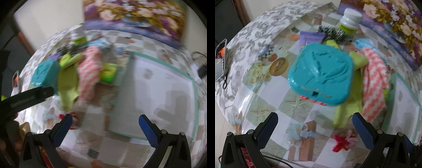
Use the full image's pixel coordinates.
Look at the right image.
How far does the camera sit from the lime-green cloth at pixel (345, 111)? Answer in a sentence.

It's 16.4 cm away.

What's the distance from my viewpoint to the white-capped bottle at pixel (350, 21)? Tell me briefly.

Close to 18.3 cm.

The table at pixel (292, 106) is how far from the camera? Answer in a sentence.

I'd say 17.2 cm.

In this picture, how far from the camera is the light blue fabric at pixel (365, 43)? Answer in a sentence.

That's 23.1 cm.

